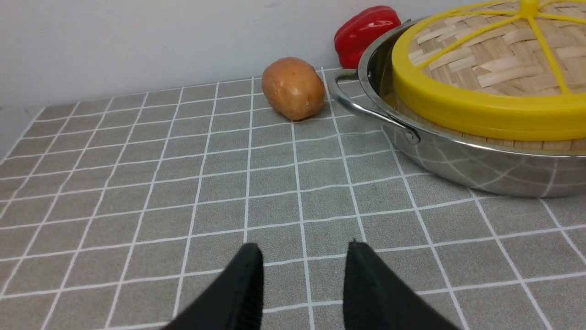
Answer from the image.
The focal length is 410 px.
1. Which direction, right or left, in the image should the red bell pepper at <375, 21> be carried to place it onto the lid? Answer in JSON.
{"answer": "right"}
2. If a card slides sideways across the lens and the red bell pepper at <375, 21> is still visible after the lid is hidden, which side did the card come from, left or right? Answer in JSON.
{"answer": "right"}
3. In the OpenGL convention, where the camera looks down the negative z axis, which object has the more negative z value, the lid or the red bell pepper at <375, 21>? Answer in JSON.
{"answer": "the red bell pepper"}
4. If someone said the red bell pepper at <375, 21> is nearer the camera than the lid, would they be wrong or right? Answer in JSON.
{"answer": "wrong"}
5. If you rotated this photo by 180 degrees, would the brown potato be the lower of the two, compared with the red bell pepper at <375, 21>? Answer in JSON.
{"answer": "no"}
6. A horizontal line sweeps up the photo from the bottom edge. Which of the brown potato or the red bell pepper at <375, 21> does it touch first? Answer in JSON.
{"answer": "the brown potato"}
